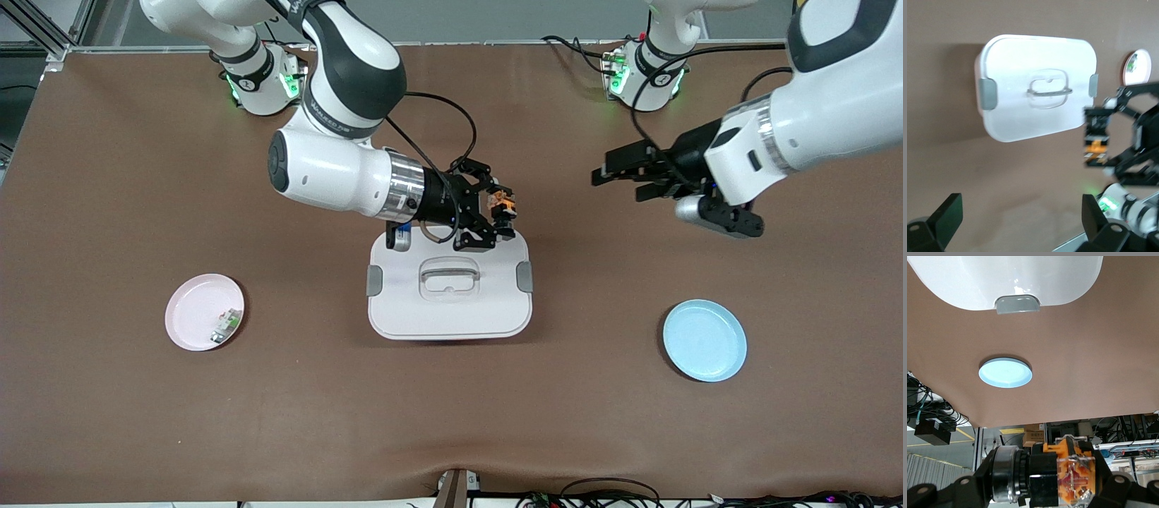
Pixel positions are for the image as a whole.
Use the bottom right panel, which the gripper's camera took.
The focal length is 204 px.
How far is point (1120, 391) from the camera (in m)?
0.960
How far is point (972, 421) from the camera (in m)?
1.144
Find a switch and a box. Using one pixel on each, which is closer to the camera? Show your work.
Switch: at (1068, 473), depth ≈ 12.6 cm
Box: at (1006, 280), depth ≈ 26.2 cm
Depths: 12.6 < 26.2
Closer to the camera: switch
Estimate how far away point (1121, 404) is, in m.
1.107
